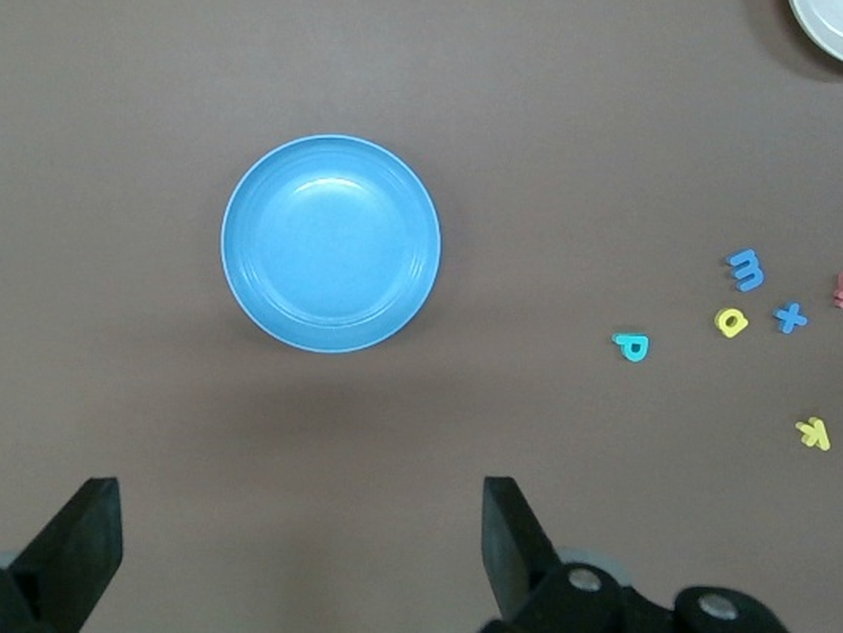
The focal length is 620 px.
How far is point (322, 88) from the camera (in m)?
0.558
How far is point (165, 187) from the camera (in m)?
0.570
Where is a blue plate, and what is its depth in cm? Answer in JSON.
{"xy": [331, 227], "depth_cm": 56.7}
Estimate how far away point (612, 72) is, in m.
0.555
